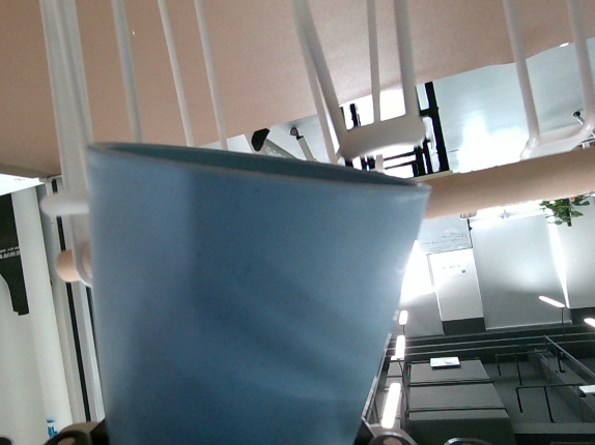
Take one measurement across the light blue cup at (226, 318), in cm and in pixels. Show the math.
Actual size ≈ 6.5 cm
Opposite edges: (96, 312), (390, 326)
Size in the image = √((390 - 96)² + (326 - 312)²) = 294 px
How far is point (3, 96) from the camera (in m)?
0.362
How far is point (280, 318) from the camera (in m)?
0.079
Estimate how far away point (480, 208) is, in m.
0.122
